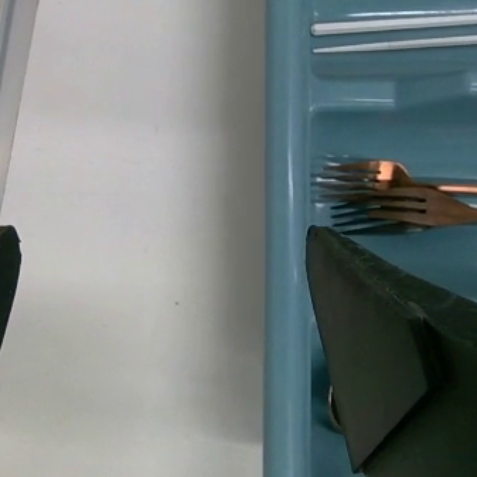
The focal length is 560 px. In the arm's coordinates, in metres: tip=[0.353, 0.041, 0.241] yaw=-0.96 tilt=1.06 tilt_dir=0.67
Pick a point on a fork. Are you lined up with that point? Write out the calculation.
Fork: pixel (422, 205)
Spot straight below the gripper: (208, 257)
Offset right in the image ~ 0.133 m
Offset up in the image ~ 0.030 m
Image right, in the arm's axes = (cos(yaw), sin(yaw)) = (cos(-0.96), sin(-0.96)) = (0.574, -0.819)
Image up, in the arm's axes = (-sin(yaw), cos(yaw)) = (0.819, 0.574)
Move = offset right * image right + offset up * image up = 0.133 * (0.574, -0.819) + 0.030 * (0.819, 0.574) = (0.101, -0.092) m
Target = tip + move = (0.353, 0.041) + (0.101, -0.092) = (0.454, -0.051) m
Length of the move = sqrt(0.101**2 + (-0.092)**2) = 0.137 m
Lined up (within 0.02 m)? 0.137 >= 0.02, so no
